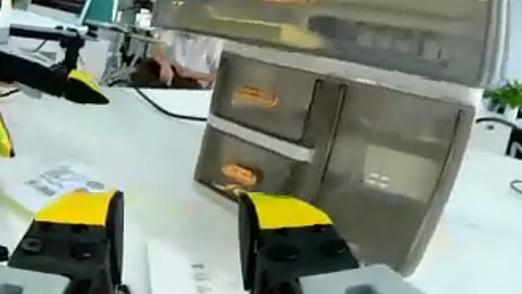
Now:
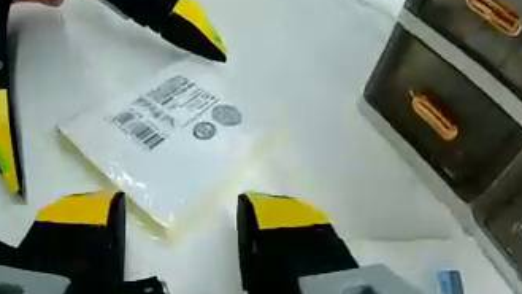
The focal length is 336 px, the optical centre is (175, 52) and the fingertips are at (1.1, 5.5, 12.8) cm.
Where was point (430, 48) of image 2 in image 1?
[229, 133]
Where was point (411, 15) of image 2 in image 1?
[214, 116]
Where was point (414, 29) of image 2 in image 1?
[217, 124]
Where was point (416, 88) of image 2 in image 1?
[227, 162]
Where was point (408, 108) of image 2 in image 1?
[222, 174]
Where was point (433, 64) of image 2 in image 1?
[234, 144]
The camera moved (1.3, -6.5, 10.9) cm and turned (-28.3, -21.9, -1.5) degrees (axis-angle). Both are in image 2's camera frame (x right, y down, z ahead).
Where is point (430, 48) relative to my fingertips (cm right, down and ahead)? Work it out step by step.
In image 1: (229, 133)
Lens distortion: significant, but it mostly cancels in the depth
Corrected for the turn = (229, 133) rotated by (28.3, 21.9, 1.5) degrees = (380, -36)
Shift in y = -36 - 48 = -84 px
Pixels from centre = -36 - 52 = -88 px
Depth = (focal length × move down - pixels from centre × move ahead) / shift = (336 × (-6.5) - (-88) × 10.9) / (-84) = (-2184 - (-959.2)) / (-84) = -1224.8 / (-84) = 14.6 cm
Right of the camera ≈ 14.0 cm
Down from the camera ≈ -0.2 cm
From the fingertips = (right, down, depth) - fingertips = (14.0, -0.2, 14.6) - (1.1, 5.5, 12.8) = (12.9, -5.7, 1.8) cm
Between the fingers? no
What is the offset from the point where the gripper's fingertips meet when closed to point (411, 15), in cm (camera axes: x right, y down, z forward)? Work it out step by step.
In image 1: (214, 116)
Lens distortion: too large to triangulate
Estimated depth ≈ 16.4 cm
Right of the camera ≈ 14.1 cm
Down from the camera ≈ -2.2 cm
From the fingertips = (right, down, depth) - fingertips = (14.1, -2.2, 16.4) - (1.1, 5.5, 12.8) = (13.0, -7.7, 3.6) cm
Between the fingers? no
